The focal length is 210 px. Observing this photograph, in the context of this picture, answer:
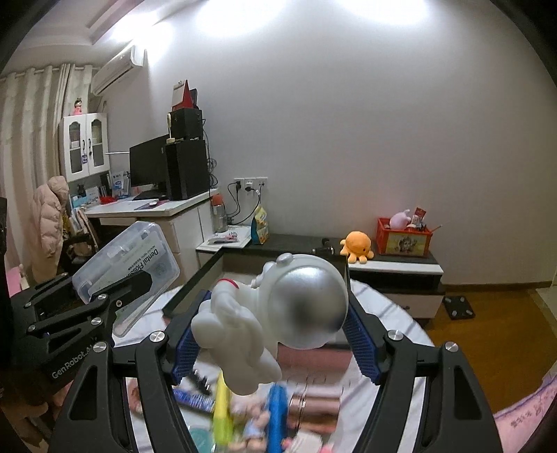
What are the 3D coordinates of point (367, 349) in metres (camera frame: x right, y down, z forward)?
(0.035, 0.041, 0.067)

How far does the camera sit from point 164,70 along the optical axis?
1.218 meters

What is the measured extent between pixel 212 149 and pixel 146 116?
82.9cm

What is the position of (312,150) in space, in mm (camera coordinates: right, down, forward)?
(236, -544, 1227)

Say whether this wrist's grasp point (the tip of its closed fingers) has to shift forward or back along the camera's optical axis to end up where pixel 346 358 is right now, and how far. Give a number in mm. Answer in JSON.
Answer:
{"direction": "forward", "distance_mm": 100}

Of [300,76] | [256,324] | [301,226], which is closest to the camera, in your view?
[256,324]

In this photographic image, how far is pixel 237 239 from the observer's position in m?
1.310

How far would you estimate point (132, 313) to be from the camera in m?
0.143

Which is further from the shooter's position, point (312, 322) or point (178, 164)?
point (178, 164)

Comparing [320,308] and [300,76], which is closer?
[320,308]

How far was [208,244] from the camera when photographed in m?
1.309

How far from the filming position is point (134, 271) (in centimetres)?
14.1

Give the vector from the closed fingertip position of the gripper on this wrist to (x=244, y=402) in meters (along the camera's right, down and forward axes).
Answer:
(-0.032, 0.133, 0.046)

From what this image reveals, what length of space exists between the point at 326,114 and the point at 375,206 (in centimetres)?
64.5

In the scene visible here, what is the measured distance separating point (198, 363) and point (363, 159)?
129.4cm

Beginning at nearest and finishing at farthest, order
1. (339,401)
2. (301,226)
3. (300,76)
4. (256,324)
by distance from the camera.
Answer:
(256,324) < (339,401) < (300,76) < (301,226)

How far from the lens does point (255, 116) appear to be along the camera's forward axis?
1230mm

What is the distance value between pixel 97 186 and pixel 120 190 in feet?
1.504

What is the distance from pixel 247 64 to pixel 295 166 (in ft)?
2.638

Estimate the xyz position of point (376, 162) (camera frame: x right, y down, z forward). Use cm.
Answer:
(62.4, -46.6, 114.3)

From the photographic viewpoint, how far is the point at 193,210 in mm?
1237

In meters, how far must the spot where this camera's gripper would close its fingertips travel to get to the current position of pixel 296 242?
1.241

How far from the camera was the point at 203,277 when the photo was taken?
1.335ft

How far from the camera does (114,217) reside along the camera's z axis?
3.911 ft

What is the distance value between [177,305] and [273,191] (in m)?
1.176

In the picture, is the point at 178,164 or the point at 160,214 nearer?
the point at 160,214

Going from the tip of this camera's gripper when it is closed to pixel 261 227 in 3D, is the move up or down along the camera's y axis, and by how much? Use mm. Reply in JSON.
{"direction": "up", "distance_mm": 109}
